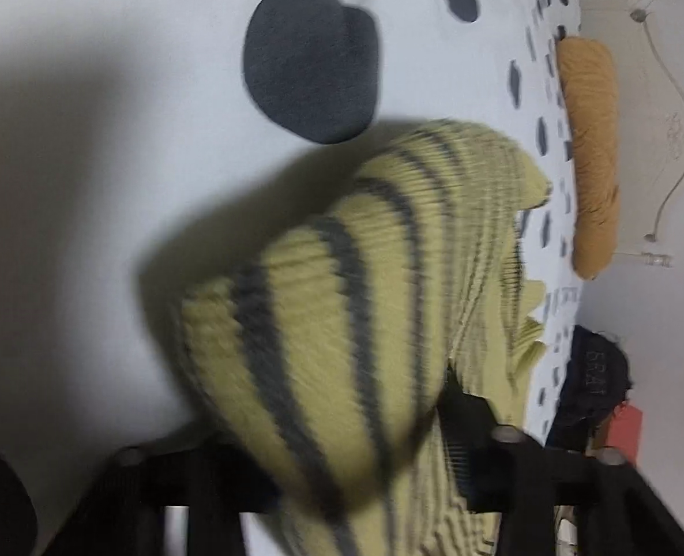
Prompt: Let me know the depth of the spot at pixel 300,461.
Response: Estimated at 7.2 centimeters.

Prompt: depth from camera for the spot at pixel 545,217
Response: 42.2 centimeters, roughly.

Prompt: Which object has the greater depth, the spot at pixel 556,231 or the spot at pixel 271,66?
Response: The spot at pixel 556,231, by depth.

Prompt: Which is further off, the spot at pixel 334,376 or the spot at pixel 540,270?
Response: The spot at pixel 540,270 is more distant.

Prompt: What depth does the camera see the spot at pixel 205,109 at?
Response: Estimated at 6.6 centimeters.

